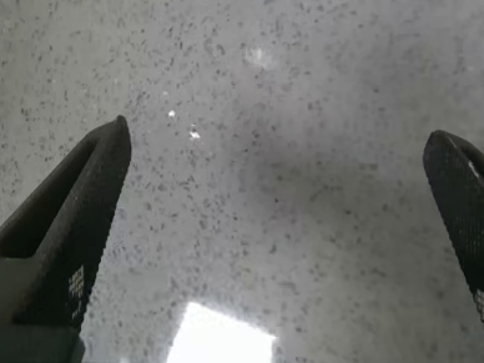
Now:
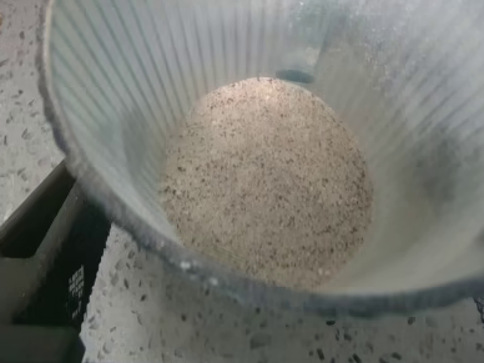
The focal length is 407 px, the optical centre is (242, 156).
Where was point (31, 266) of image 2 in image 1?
on the gripper
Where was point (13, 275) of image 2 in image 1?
on the gripper
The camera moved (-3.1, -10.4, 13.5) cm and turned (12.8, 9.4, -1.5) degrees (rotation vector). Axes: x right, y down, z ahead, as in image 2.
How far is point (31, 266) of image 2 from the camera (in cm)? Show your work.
Same point in image 1: it moves with the camera, so can't triangulate
Depth ≈ 7.3 cm
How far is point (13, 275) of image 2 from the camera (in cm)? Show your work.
Same point in image 1: it moves with the camera, so can't triangulate
Depth ≈ 7.1 cm
